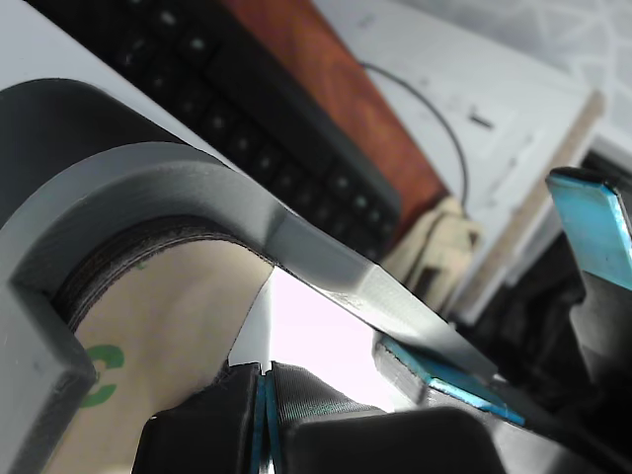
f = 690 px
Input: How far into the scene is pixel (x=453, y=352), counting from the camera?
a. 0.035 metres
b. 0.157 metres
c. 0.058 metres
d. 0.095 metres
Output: b
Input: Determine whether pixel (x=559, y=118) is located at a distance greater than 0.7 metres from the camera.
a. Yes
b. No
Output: a
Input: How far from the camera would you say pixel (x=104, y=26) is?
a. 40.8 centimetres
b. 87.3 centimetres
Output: a
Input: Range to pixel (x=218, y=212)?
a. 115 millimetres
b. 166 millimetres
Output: a
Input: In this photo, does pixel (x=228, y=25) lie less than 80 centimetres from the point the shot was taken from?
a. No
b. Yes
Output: b
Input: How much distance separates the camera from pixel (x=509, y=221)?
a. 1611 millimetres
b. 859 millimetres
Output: a
